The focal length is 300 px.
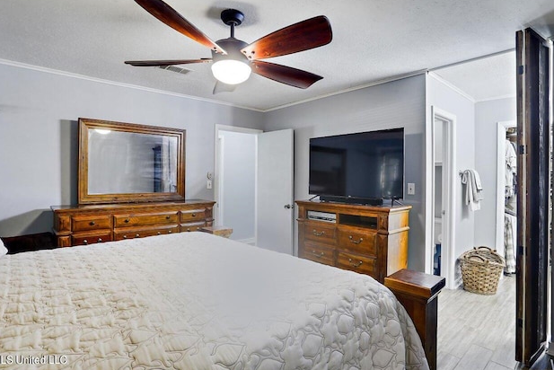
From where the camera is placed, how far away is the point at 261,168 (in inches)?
185

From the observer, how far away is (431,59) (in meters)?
2.69

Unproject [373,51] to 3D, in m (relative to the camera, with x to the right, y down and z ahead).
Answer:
(0.81, -1.12, 2.56)

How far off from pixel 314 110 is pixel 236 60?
231cm

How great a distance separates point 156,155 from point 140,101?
26.8 inches

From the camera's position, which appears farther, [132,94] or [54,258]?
[132,94]

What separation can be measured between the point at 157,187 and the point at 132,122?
0.82 metres

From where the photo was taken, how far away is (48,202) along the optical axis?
10.2 feet

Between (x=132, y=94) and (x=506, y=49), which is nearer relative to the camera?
(x=506, y=49)

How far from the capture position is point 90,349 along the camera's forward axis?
31.4 inches

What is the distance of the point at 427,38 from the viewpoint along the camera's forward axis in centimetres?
228

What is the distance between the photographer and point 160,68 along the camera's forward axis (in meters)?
3.04

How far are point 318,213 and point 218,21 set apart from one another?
2.19 m

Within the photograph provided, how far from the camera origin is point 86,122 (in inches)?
128

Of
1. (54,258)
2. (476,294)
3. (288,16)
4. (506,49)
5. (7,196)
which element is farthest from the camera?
(476,294)

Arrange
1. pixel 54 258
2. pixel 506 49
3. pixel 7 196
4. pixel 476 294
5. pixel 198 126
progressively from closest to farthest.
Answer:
pixel 54 258 → pixel 506 49 → pixel 7 196 → pixel 476 294 → pixel 198 126

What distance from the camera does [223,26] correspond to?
7.05 ft

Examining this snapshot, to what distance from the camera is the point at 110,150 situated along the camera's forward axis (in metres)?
3.43

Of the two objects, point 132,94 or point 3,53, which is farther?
point 132,94

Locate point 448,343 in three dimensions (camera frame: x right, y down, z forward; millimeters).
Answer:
(1326, 1225, 2353)

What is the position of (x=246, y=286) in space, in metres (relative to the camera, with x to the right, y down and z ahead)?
(-0.12, 0.42, 1.24)

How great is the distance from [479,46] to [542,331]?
221 centimetres

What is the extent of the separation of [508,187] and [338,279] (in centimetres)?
388
